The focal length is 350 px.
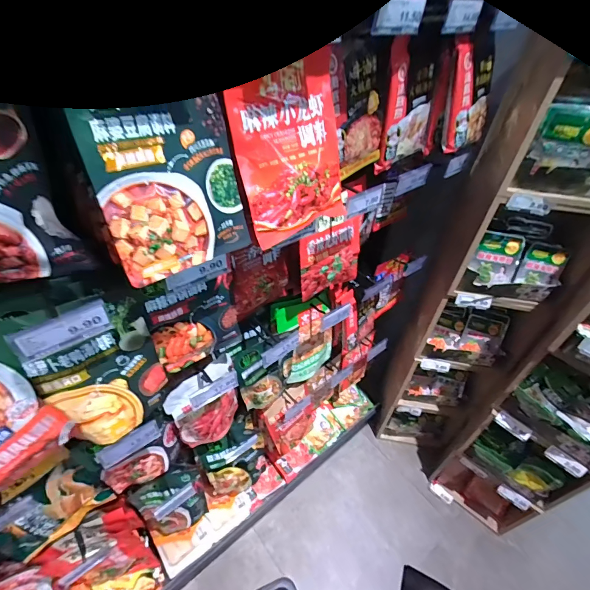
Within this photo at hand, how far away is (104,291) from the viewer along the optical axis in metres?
0.52

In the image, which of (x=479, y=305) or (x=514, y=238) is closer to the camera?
(x=514, y=238)

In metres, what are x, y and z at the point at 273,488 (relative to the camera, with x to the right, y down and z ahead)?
(-0.076, 0.677, 1.236)

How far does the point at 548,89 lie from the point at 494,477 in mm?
1069

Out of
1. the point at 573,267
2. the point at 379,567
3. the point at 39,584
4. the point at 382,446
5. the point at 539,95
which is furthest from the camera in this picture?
the point at 382,446

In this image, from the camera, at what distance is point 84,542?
831 millimetres

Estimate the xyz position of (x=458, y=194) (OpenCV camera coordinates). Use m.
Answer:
(0.454, -0.279, 0.976)

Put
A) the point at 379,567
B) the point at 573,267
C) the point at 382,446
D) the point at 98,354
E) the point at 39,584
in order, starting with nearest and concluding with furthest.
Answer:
the point at 98,354, the point at 39,584, the point at 573,267, the point at 379,567, the point at 382,446

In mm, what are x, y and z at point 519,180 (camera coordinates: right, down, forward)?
(467, -239, 735)

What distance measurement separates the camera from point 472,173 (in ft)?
2.98

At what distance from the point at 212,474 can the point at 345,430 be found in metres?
0.58

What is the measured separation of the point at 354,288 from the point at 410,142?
392mm

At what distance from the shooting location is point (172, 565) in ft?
3.39

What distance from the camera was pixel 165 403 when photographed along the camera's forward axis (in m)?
0.73

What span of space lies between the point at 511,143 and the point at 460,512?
126.6 centimetres

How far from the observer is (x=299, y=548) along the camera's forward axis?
3.997 feet

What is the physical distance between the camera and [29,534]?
2.273 ft

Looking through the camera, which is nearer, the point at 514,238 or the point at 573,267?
the point at 514,238

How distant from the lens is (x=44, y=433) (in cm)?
50.7

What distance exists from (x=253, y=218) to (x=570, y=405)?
91.4 cm

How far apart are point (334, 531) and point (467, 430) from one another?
0.61m

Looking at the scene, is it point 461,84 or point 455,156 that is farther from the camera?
point 455,156

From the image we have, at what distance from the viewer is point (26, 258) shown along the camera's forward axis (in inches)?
15.66
